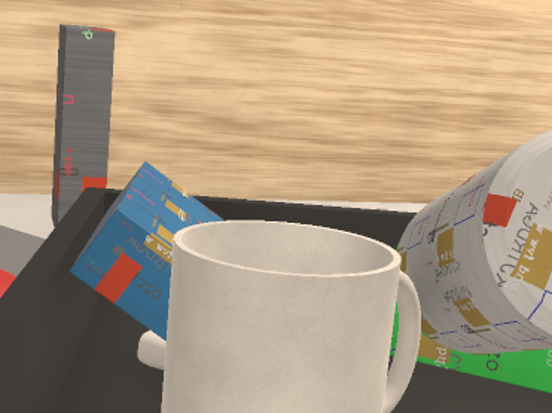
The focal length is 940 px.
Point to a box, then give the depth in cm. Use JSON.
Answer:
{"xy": [81, 113], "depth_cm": 77.2}

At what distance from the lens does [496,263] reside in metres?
0.33

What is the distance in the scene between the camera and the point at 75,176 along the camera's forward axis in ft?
2.56

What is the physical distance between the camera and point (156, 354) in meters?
0.51

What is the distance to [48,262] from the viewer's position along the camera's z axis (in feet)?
1.44

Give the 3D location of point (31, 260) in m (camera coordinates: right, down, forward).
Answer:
(-0.115, 0.026, 0.440)

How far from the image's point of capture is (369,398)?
34.9cm

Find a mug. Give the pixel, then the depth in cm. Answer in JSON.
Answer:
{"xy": [284, 337], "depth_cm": 32.6}

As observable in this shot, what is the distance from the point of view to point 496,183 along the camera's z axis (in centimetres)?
33.2

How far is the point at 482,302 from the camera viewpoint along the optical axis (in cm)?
34.8

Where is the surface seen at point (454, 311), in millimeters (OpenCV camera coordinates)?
(73, 43, 382)

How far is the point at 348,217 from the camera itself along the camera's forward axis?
63.7 centimetres

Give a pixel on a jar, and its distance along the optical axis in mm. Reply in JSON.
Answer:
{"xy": [551, 247], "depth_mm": 325}
